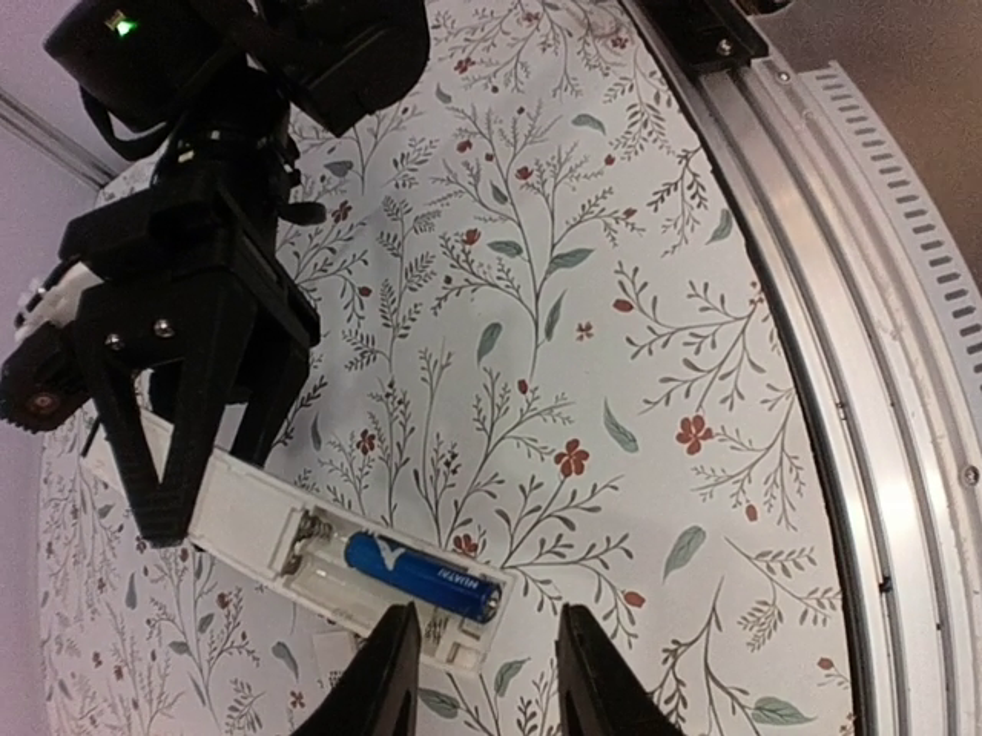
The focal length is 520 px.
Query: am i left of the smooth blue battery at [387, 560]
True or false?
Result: false
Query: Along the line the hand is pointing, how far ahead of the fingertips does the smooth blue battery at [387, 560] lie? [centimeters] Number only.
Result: 2.8
